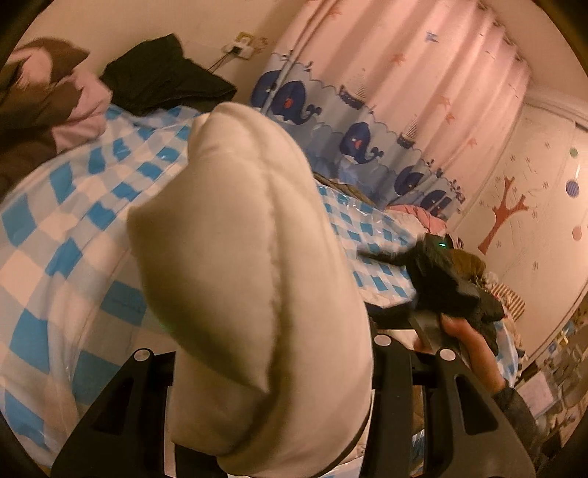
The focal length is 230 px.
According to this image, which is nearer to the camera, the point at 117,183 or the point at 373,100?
the point at 117,183

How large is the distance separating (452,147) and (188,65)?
63.80 inches

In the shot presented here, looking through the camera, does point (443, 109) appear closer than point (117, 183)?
No

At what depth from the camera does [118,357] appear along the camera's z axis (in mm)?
146

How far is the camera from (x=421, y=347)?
7.19 inches

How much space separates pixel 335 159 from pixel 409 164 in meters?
0.498

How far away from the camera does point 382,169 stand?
4.056 feet

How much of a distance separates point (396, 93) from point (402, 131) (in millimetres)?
229

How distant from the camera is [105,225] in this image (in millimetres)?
263

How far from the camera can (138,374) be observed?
0.188ft

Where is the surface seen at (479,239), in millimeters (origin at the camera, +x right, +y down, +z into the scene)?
(1578, -10, 1446)

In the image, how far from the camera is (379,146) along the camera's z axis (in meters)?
1.144

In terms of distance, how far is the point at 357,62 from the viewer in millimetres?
894

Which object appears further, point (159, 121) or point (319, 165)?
point (319, 165)

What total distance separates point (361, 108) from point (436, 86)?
55.9cm

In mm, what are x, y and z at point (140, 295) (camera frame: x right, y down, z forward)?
(-178, 64, 222)

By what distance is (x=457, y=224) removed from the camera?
163.4 centimetres
